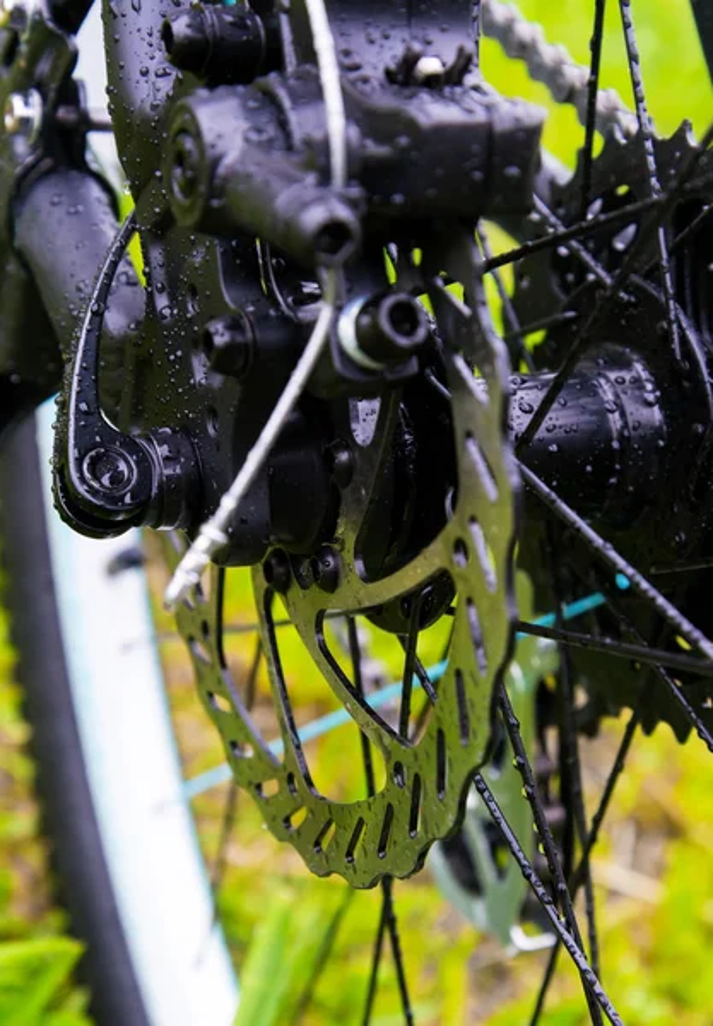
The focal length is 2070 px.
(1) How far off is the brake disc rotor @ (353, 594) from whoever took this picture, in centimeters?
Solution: 51.6 cm from the camera.
